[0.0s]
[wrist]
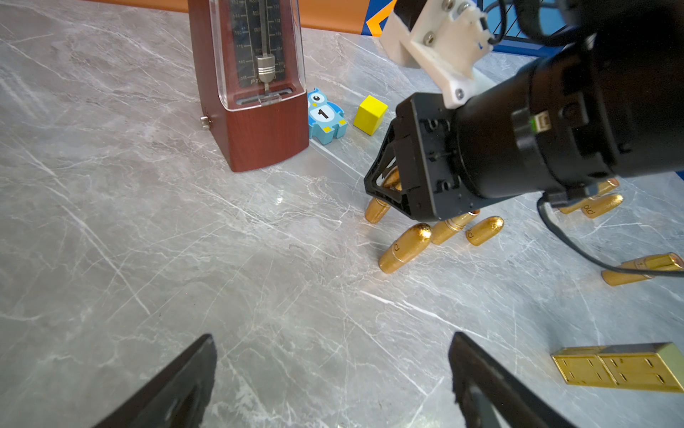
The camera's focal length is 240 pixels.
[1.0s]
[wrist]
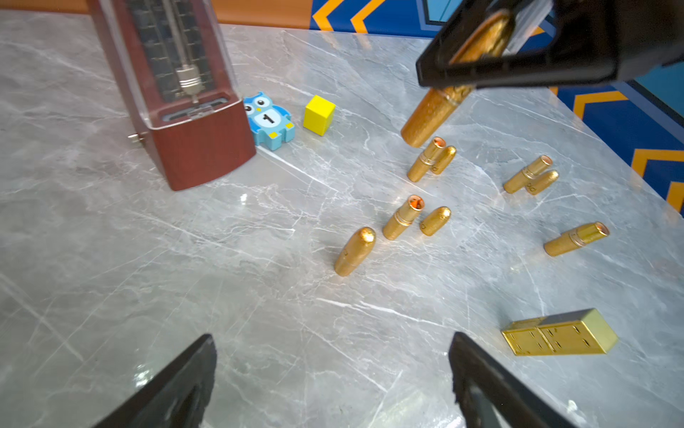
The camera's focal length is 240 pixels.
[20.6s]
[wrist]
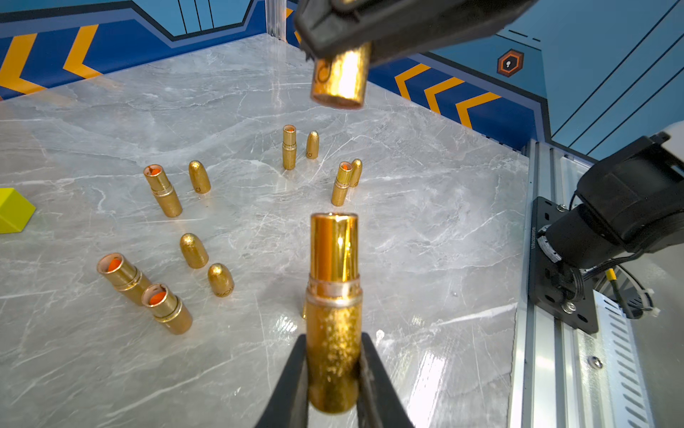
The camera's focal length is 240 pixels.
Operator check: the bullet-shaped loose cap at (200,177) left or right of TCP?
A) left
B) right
A) left

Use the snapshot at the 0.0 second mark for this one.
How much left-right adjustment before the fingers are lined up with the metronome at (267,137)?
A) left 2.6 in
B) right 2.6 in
A) left 2.6 in

